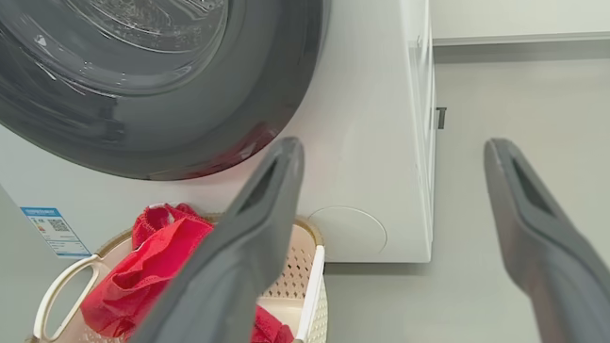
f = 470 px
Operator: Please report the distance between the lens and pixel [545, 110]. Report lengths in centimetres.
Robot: about 83.5 cm
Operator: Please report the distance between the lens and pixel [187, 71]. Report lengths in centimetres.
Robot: about 50.3 cm
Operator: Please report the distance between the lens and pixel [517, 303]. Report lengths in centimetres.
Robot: about 53.9 cm
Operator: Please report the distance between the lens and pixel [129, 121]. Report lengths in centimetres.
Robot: about 53.5 cm
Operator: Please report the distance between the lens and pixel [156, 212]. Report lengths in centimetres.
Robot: about 58.9 cm
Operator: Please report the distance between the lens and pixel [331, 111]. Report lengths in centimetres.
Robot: about 47.8 cm
